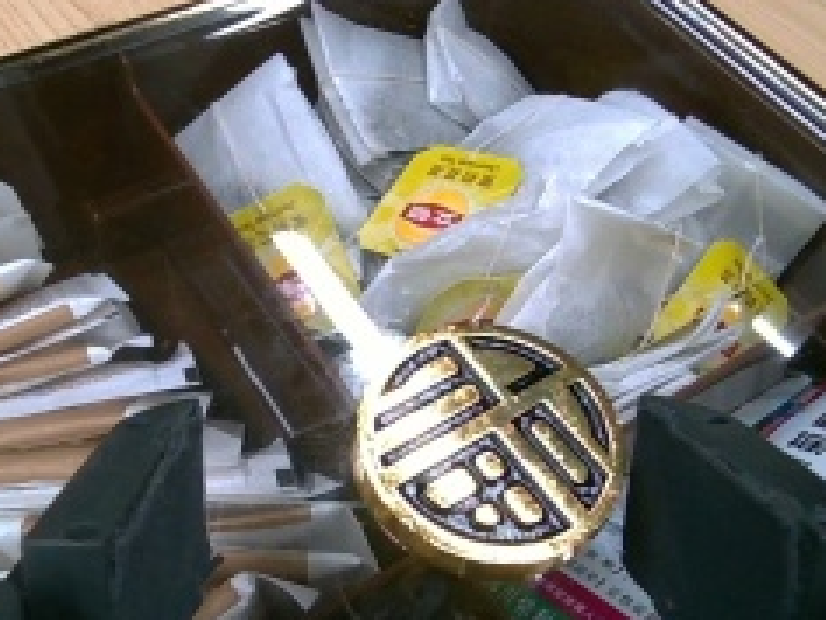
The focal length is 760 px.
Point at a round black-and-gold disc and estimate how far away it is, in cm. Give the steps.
Pixel: (484, 439)
Edges: (355, 451), (621, 451)
Apparent size = 621 - 355 = 266 px
Physical size ≈ 3.0 cm
Distance from the camera = focal length * physical size / apparent size = 760 * 3.0 / 266 = 8.6 cm
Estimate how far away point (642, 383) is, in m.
0.14
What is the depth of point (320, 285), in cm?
16.3
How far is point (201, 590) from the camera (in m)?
0.11
